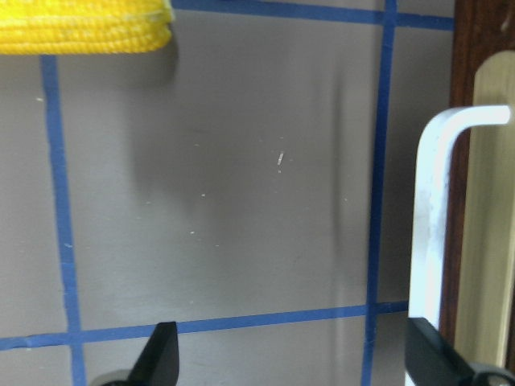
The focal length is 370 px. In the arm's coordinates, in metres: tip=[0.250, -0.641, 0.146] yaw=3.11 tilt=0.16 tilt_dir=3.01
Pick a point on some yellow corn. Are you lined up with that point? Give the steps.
Yellow corn: pixel (51, 27)
Spot straight below the gripper: (246, 241)
Error right in the image ≈ -0.123 m
Error up in the image ≈ 0.153 m
Image right, in the arm's axes = (cos(yaw), sin(yaw)) = (cos(3.11), sin(3.11)) = (-1.000, 0.032)
Image up, in the arm's axes = (-sin(yaw), cos(yaw)) = (-0.032, -1.000)
Move = error right × image right + error up × image up = -0.123 × (-1.000, 0.032) + 0.153 × (-0.032, -1.000) = (0.118, -0.157) m
New position = tip + move = (0.250, -0.641) + (0.118, -0.157) = (0.368, -0.798) m
Distance to move = √(0.118² + (-0.157)²) = 0.196 m
Lined up (within 0.02 m)? 0.196 ≥ 0.02, so no
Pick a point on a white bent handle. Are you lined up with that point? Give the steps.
White bent handle: pixel (440, 133)
Spot straight below the gripper: (246, 241)
Error right in the image ≈ 0.081 m
Error up in the image ≈ 0.083 m
Image right, in the arm's axes = (cos(yaw), sin(yaw)) = (cos(3.11), sin(3.11)) = (-1.000, 0.032)
Image up, in the arm's axes = (-sin(yaw), cos(yaw)) = (-0.032, -1.000)
Move = error right × image right + error up × image up = 0.081 × (-1.000, 0.032) + 0.083 × (-0.032, -1.000) = (-0.084, -0.080) m
New position = tip + move = (0.250, -0.641) + (-0.084, -0.080) = (0.166, -0.721) m
Distance to move = √((-0.084)² + (-0.080)²) = 0.116 m
Lined up (within 0.02 m)? 0.116 ≥ 0.02, so no
